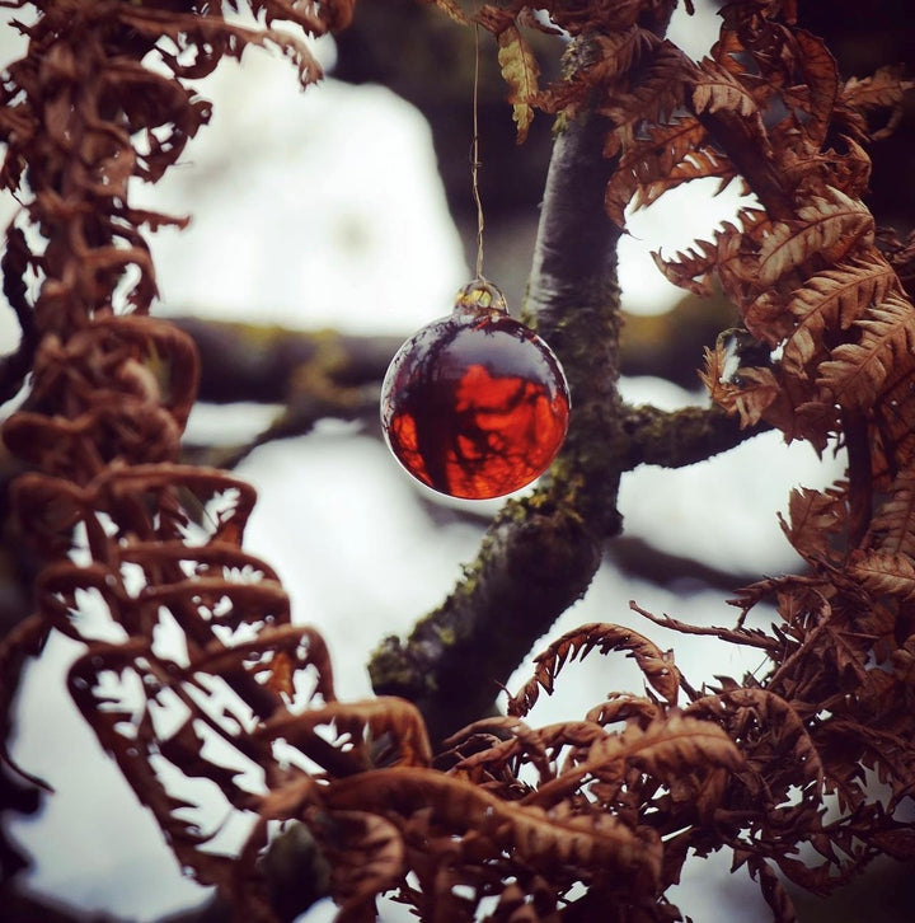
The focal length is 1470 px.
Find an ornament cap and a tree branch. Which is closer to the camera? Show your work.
Ornament cap: pixel (481, 296), depth ≈ 49.6 cm
Tree branch: pixel (577, 485), depth ≈ 56.8 cm
Comparison: 49.6 < 56.8
Closer: ornament cap
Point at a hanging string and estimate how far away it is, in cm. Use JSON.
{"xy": [475, 153], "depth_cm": 50.0}
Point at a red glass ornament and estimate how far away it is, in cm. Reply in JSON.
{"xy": [475, 401], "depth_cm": 44.9}
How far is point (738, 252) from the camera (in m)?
0.48
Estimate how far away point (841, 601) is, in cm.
45.4
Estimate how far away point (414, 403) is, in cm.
45.5
